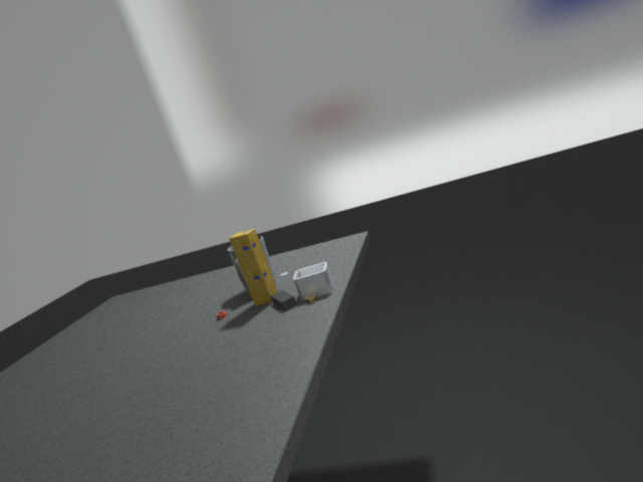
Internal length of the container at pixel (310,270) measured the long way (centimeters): 6.1
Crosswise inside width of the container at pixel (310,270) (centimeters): 5.4
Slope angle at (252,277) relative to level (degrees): 90
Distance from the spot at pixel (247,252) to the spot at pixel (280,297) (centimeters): 11.9
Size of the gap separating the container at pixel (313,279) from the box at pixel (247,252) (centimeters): 5.9
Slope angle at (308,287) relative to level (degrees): 90
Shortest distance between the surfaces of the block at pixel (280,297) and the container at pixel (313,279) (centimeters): 1.5
